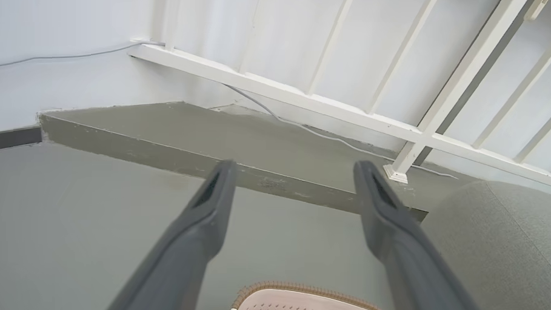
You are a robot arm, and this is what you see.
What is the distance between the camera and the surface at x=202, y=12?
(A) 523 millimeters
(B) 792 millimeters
B
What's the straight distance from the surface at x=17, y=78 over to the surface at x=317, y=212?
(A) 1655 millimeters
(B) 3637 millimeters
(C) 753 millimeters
C
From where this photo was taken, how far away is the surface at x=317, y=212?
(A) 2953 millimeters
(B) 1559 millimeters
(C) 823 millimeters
C
